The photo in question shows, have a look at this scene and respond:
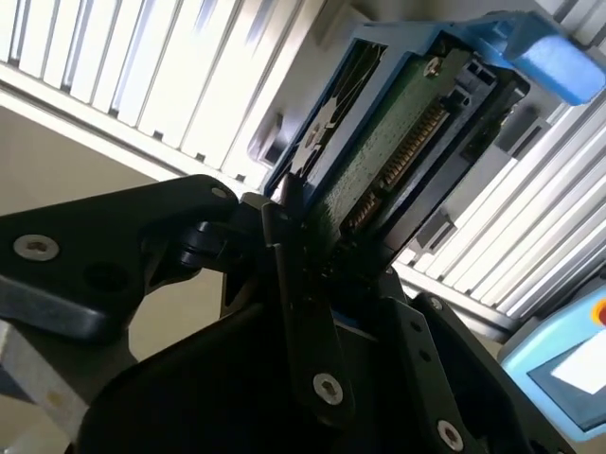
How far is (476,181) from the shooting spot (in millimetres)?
343

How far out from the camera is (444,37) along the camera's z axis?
0.096m

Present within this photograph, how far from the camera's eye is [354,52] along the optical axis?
0.166 metres

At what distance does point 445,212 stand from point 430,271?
0.252 feet

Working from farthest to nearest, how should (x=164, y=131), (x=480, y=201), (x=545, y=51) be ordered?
(x=480, y=201) > (x=164, y=131) > (x=545, y=51)

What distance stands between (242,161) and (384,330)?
273 mm

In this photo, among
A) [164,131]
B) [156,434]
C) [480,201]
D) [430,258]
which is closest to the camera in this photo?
[156,434]

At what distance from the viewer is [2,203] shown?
360mm

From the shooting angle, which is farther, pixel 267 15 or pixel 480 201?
pixel 480 201

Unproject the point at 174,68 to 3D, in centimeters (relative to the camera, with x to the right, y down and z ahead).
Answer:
(-10.5, -13.1, 30.1)

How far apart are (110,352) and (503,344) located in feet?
1.619

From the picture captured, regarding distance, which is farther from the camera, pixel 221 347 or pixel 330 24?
pixel 330 24

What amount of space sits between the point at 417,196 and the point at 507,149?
26.4 cm

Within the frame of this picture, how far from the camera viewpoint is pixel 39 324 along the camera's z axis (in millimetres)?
59

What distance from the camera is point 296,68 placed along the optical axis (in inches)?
11.85

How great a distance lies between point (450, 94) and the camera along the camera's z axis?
0.088 metres

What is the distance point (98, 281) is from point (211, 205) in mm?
38

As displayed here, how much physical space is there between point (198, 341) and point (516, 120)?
333 millimetres

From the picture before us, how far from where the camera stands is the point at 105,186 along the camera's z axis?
35.2 centimetres

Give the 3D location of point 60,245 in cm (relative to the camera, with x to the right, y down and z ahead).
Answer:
(-4.4, 0.3, 6.7)

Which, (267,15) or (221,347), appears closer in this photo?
(221,347)

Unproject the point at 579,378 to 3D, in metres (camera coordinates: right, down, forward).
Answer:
(0.315, 0.170, 0.425)

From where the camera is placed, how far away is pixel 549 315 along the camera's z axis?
39.2 cm
